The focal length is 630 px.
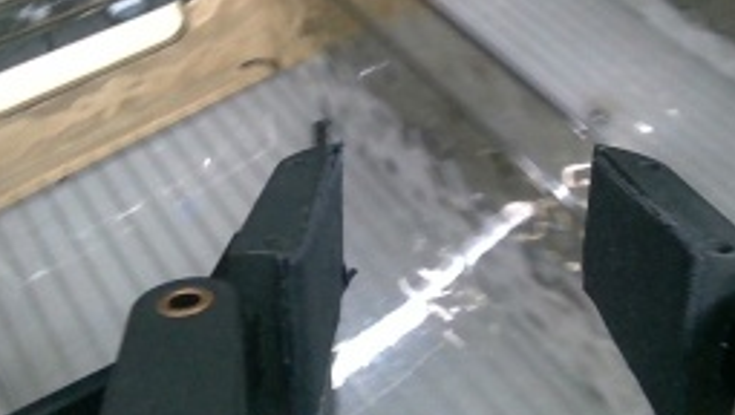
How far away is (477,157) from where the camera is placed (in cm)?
19.3

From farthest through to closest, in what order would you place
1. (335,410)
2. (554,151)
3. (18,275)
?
1. (18,275)
2. (335,410)
3. (554,151)

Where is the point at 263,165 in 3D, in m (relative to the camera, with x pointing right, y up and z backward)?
(-0.042, 0.018, -0.262)

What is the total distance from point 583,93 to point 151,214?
0.648 feet

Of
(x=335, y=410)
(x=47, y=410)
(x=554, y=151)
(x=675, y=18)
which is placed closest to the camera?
(x=47, y=410)

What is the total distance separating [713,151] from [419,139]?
0.481 feet

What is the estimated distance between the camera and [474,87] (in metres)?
0.209

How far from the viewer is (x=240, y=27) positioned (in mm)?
270

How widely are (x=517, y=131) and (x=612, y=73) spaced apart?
12.4 cm

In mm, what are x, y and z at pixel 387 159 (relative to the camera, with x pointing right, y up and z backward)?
(8, 19, -249)

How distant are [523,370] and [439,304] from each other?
1.45 inches

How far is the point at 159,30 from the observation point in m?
0.252

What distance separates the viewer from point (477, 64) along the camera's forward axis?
20.3 centimetres

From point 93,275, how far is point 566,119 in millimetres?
174

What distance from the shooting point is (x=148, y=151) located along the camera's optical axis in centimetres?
26.6

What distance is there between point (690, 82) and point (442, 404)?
0.658 ft

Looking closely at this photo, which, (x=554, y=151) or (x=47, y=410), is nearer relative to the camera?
(x=47, y=410)

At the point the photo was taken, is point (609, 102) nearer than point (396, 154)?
No

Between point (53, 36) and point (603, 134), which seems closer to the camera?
point (53, 36)

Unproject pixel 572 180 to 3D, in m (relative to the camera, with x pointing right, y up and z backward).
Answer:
(0.063, 0.008, -0.188)

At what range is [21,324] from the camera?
0.225 metres

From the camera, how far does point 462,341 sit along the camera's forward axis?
22.3 centimetres

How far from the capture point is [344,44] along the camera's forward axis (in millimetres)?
234
